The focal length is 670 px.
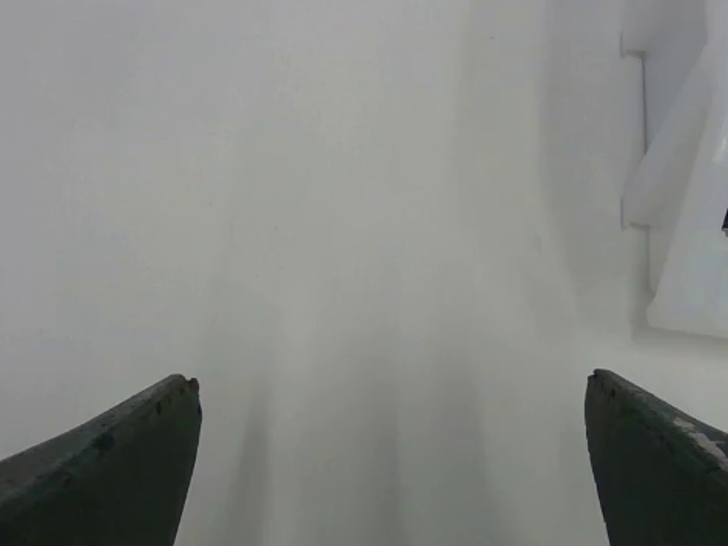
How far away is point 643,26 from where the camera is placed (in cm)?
27.2

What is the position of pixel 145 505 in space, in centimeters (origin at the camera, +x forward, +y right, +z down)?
(11.6, -3.8, 4.1)

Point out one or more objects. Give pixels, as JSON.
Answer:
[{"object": "clear bin", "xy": [721, 298]}]

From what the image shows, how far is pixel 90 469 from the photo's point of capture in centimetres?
9.7

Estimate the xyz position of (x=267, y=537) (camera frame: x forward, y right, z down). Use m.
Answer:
(0.183, -0.027, 0.074)

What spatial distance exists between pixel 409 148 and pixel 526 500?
135mm

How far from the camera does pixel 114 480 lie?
104 millimetres

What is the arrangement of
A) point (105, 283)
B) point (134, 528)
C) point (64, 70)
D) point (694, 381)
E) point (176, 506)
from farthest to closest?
point (64, 70)
point (105, 283)
point (694, 381)
point (176, 506)
point (134, 528)

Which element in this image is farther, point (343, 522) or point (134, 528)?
point (343, 522)

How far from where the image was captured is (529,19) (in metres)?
0.29

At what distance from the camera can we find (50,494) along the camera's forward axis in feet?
0.28

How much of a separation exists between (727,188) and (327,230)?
0.13 meters

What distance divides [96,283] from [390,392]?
0.344 feet

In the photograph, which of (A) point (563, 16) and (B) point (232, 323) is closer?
(B) point (232, 323)

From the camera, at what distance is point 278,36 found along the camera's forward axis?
0.946ft

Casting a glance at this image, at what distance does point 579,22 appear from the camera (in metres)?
0.29

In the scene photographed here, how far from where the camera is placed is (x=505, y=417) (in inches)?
7.88
